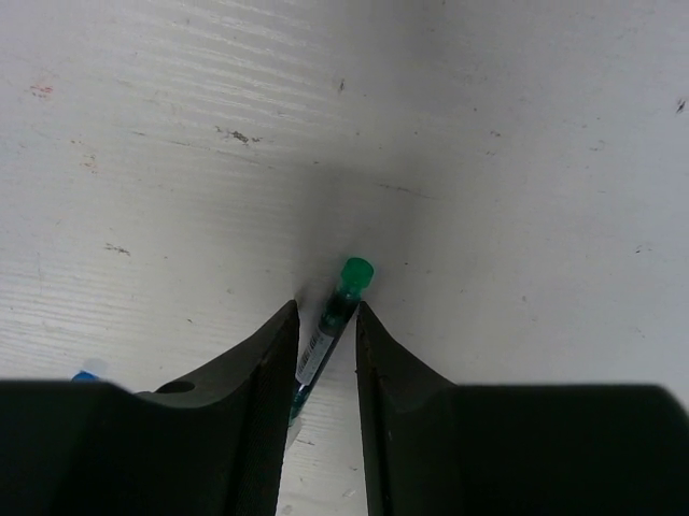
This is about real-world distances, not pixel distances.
Say how far point (108,359) is from point (646,112).
Answer: It's about 8 inches.
Need to know if point (646,112) is further from the camera than point (108,359).
Answer: no
Point (277,384) is it farther from camera than point (658,292)?
Answer: no
Does point (327,452) or point (178,86) sit farther from the camera?
Answer: Probably point (327,452).
